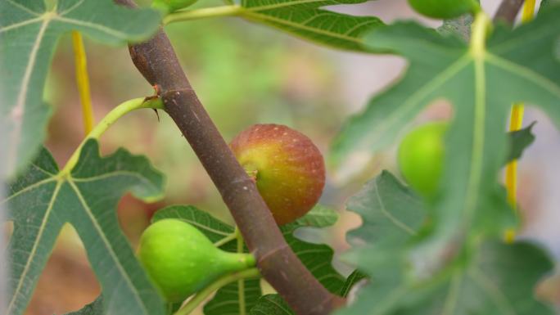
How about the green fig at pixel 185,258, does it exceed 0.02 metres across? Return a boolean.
true
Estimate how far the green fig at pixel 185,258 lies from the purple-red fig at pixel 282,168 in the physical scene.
approximately 0.078 metres
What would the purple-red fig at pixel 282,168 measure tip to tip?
approximately 0.046 metres
